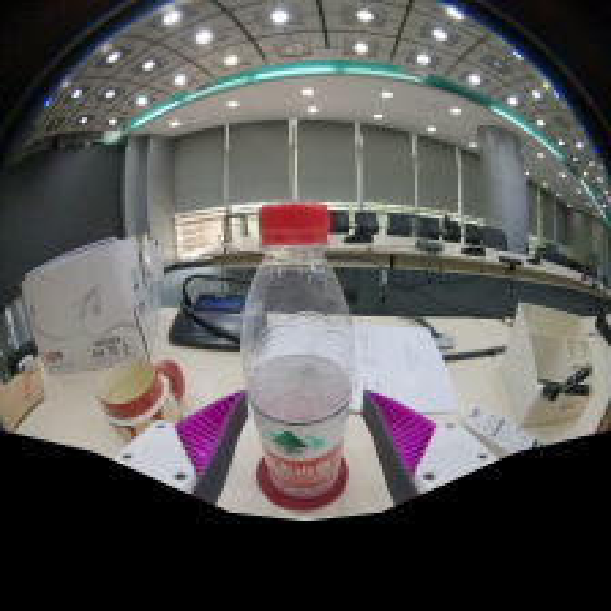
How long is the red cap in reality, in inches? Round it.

1 in

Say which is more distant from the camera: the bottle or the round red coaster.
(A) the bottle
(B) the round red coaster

(B) the round red coaster

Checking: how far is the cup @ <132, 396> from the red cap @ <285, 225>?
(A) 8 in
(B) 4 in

(A) 8 in

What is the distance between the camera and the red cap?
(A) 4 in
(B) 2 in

(A) 4 in

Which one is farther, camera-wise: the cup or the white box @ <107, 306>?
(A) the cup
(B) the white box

(B) the white box

